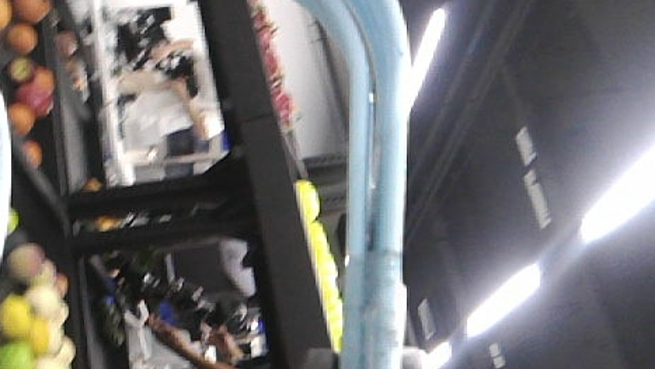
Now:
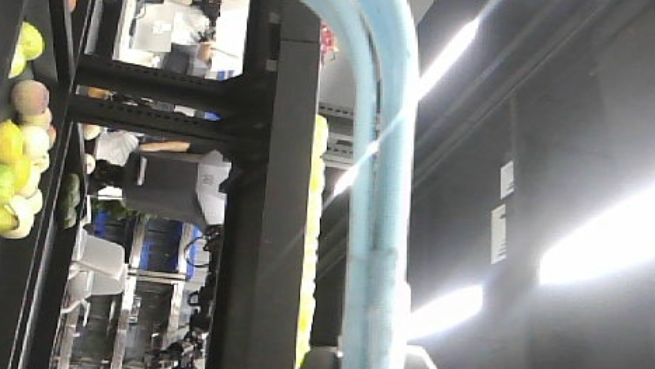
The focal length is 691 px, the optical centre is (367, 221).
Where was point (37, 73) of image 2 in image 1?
[29, 231]
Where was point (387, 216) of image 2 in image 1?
moved
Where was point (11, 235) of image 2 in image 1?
out of view
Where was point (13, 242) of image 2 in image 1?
out of view
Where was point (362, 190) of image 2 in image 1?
moved
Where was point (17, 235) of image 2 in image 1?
out of view
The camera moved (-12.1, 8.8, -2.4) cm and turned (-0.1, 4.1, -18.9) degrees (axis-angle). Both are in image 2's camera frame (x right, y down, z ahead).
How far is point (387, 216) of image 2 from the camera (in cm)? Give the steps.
Match in image 1: it moved, so can't triangulate
Estimated depth ≈ 11.4 cm
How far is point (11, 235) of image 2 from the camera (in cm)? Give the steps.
Match in image 1: out of view, so can't triangulate
Estimated depth ≈ 143.2 cm
